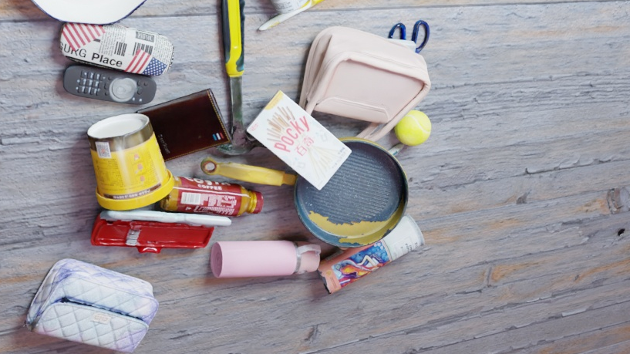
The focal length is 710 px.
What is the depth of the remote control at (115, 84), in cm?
104.7
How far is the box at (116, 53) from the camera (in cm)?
102.0
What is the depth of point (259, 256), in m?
1.27
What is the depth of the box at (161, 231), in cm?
115.9
